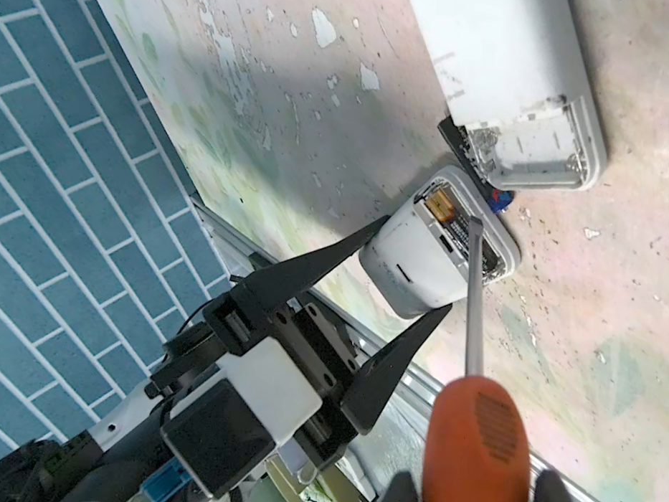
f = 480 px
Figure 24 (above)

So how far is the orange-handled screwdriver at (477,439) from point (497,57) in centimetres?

Best guess: 10.4cm.

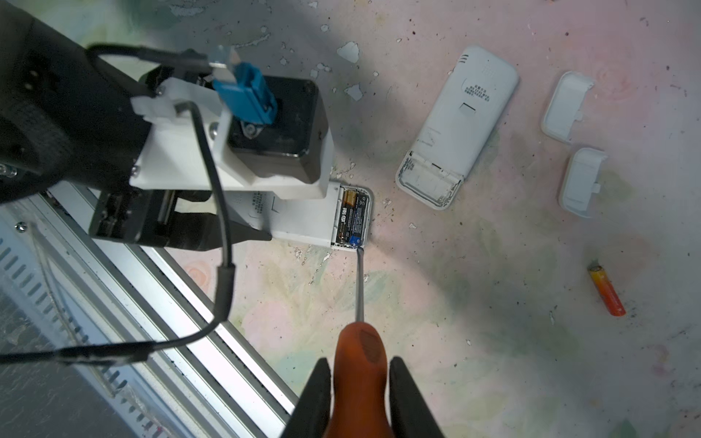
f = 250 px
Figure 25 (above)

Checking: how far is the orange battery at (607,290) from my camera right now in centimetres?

21.8cm from the camera.

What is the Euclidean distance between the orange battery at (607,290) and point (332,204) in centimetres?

That's roughly 25.4cm.

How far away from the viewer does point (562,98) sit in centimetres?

Somewhere near 22.6cm.

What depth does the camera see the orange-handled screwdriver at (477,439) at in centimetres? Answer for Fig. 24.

The depth is 8.5cm.

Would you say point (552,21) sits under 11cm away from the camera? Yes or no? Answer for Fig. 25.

no

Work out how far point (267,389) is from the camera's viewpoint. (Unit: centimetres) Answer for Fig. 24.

Roughly 18.9cm.

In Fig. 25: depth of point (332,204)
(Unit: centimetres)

The camera is 22.1cm from point (332,204).

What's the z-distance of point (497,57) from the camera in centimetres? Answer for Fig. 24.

Point (497,57) sits about 13.7cm away.

